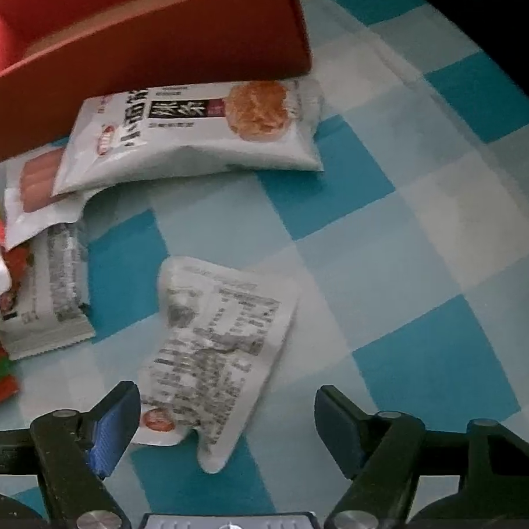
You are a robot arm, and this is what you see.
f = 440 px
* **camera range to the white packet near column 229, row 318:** 18.8 cm
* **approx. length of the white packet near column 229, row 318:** 7.2 cm
